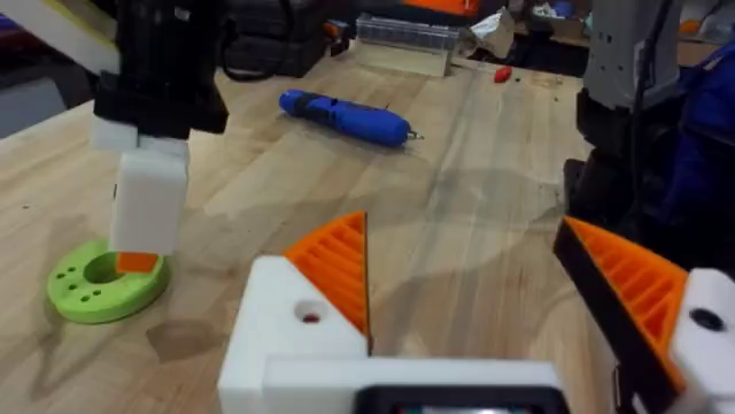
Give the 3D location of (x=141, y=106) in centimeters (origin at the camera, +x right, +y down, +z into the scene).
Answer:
(-12.3, -5.8, 23.2)

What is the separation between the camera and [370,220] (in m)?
0.457

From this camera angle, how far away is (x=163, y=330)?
1.086 feet

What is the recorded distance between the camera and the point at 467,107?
2.363ft

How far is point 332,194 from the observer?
0.491 metres

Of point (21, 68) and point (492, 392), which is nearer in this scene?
point (492, 392)

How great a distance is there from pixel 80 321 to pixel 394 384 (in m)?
0.326

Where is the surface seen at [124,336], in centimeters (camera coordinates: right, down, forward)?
(-18.6, 9.7, 32.4)

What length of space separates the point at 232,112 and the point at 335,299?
22.41 inches

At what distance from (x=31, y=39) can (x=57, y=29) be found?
140.4 cm

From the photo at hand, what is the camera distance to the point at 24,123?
4.356ft

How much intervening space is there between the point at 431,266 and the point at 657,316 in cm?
25.8

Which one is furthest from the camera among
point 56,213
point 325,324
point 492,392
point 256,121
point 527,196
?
point 256,121

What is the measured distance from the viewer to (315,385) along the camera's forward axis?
104 millimetres

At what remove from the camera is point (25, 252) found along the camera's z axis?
1.275 feet

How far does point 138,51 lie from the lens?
0.775 feet

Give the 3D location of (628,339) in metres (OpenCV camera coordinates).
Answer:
(0.098, 0.048, 0.155)

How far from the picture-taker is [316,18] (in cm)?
78.0

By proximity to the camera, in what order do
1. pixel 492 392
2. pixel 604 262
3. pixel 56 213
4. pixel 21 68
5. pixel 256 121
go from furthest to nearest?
pixel 21 68, pixel 256 121, pixel 56 213, pixel 604 262, pixel 492 392

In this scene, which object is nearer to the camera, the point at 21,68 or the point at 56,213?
the point at 56,213

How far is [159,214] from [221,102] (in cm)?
8.1

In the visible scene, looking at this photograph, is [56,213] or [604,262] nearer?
[604,262]
